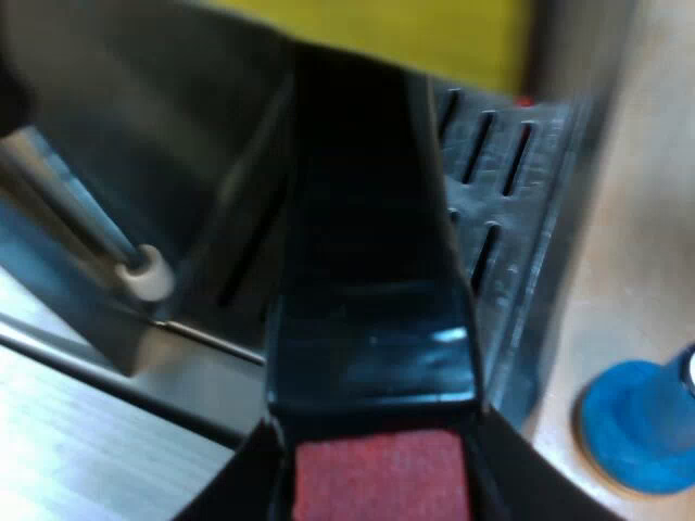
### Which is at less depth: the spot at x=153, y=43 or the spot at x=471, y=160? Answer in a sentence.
The nearer to the camera, of the spot at x=153, y=43 and the spot at x=471, y=160, is the spot at x=153, y=43.

